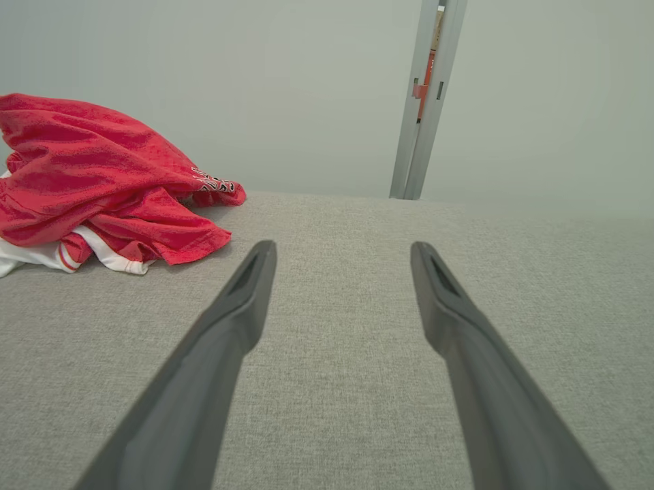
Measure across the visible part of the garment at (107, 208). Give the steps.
Actual size ≈ 14.4 cm
Edge pixels: (101, 262), (119, 112)
Size in pixels = √((119 − 101)² + (262 − 112)²) = 151 px
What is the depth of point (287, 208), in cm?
41.8
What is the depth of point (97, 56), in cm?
60.7
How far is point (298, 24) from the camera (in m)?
0.602
